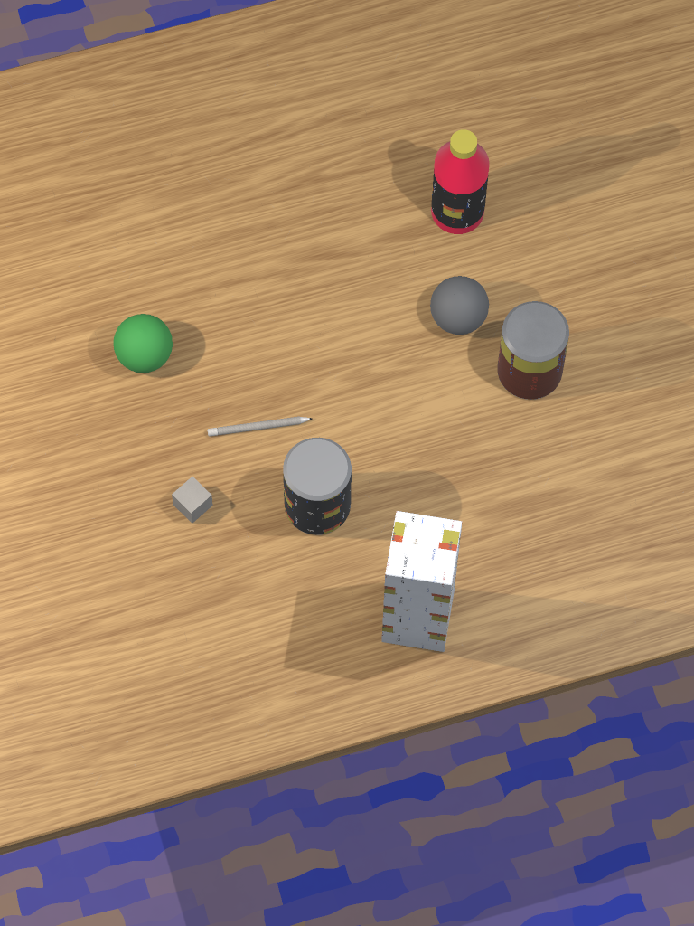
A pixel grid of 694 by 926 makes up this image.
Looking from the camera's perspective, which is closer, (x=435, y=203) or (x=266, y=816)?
(x=435, y=203)

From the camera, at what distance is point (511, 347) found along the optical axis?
3.295m

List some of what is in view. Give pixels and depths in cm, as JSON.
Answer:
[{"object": "ball", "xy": [143, 343], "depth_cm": 334.3}, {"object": "pen", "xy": [257, 426], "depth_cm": 336.6}]

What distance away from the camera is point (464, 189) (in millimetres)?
3367

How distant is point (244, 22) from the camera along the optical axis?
357.7 centimetres

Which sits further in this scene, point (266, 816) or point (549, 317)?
point (266, 816)

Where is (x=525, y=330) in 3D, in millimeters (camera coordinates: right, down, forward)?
(197, -146, 3301)

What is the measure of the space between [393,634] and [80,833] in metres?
0.846

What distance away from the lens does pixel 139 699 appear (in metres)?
3.250

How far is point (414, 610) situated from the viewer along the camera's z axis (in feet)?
10.392

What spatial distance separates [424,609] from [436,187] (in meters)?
0.525

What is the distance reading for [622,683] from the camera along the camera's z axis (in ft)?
13.172

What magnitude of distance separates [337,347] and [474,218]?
220mm

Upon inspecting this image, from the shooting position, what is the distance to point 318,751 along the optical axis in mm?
3228

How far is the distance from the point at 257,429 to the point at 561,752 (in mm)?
836

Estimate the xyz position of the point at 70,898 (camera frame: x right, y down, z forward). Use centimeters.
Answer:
(-35.9, 56.6, 389.6)

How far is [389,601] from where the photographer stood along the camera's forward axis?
3.155 metres

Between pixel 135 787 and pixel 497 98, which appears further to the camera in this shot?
pixel 497 98
